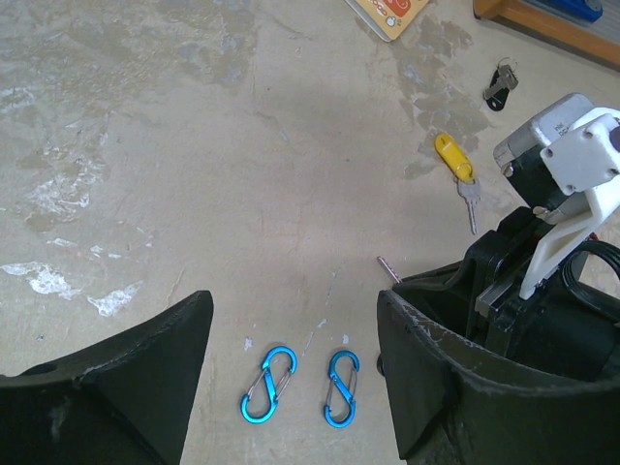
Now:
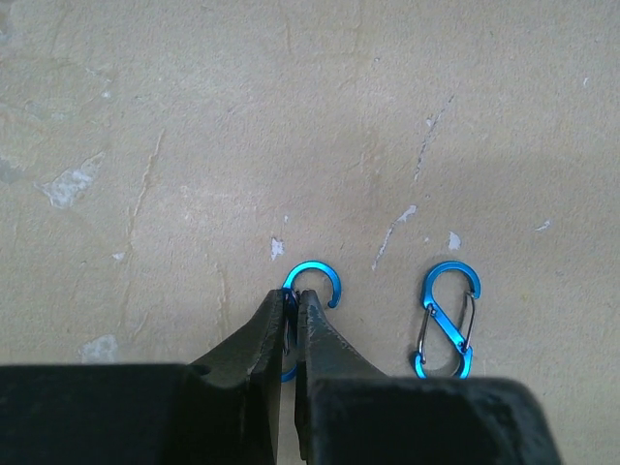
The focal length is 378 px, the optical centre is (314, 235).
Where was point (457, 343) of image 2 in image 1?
[348, 398]
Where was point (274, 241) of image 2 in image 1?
[247, 339]
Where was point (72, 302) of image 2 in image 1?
hidden
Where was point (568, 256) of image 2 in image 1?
hidden
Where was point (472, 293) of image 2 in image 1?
[355, 368]
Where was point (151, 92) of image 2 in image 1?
[178, 246]
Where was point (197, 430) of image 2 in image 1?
on the gripper
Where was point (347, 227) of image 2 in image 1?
[289, 331]
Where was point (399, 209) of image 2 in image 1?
[317, 321]
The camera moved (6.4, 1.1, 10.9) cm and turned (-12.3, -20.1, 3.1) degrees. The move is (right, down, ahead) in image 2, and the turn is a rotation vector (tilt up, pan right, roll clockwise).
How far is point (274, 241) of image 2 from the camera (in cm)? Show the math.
Same point in image 1: (247, 339)
Lens distortion: small
Without the rotation = (247, 339) rotated by (12.3, 20.1, -3.1) degrees = (385, 255)
Parallax in x = 385 − 274 = 111 px
Pixels from centre = 385 − 314 = 71 px
Depth = (focal length × move right − pixels from centre × move ahead) / parallax = (378 × 6.4 − 71 × 10.9) / 111 = (2419.2 − 773.9) / 111 = 1645.3 / 111 = 14.8 cm
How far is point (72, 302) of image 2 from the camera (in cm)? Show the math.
Same point in image 1: hidden, so can't triangulate
Depth ≈ 15.3 cm
